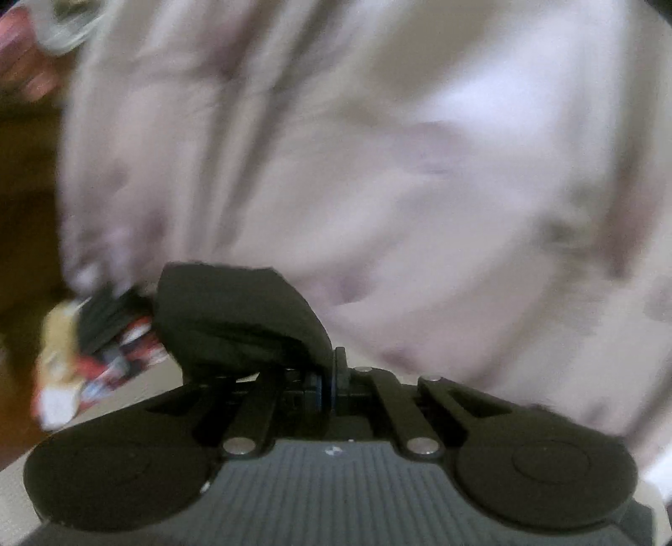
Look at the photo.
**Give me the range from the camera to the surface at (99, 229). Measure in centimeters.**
Around 55.0 cm.

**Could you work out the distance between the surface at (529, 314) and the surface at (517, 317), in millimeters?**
Around 19 mm.

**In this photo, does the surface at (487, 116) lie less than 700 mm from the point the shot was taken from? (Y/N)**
Y.

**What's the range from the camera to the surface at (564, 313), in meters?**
Around 0.352 m.

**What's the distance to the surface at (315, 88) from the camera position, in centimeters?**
Around 32.3 cm.

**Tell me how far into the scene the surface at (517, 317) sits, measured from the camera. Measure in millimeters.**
Around 390 mm.

